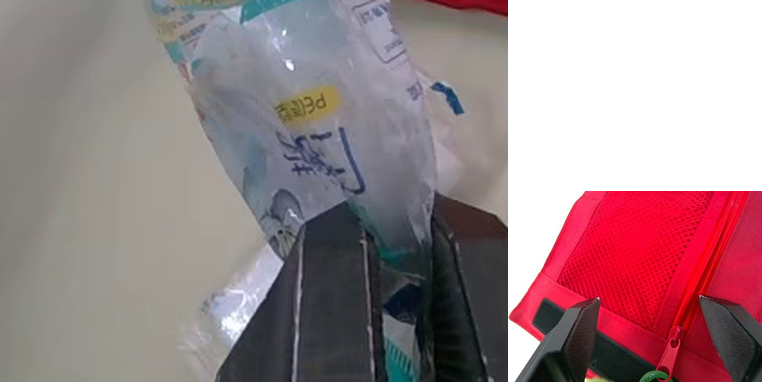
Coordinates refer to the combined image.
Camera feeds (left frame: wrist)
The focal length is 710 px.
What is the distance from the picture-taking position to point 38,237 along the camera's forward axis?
0.994 feet

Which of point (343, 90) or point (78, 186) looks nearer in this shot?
point (343, 90)

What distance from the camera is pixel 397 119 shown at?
9.1cm

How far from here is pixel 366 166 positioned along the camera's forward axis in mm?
90

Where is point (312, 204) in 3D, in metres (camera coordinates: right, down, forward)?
(0.008, 0.002, 0.100)

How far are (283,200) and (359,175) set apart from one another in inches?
0.72

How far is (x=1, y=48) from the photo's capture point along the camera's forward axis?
366 mm

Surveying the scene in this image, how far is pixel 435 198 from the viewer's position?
0.302 feet

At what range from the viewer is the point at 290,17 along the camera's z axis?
95mm

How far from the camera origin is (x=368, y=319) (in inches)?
2.67

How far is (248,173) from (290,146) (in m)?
0.015

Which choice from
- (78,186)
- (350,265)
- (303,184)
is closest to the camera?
(350,265)

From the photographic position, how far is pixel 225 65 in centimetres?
10.3

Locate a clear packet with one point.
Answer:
(294, 58)

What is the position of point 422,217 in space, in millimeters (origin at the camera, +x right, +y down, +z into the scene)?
(21, 3, 89)

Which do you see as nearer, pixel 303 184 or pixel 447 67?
pixel 303 184
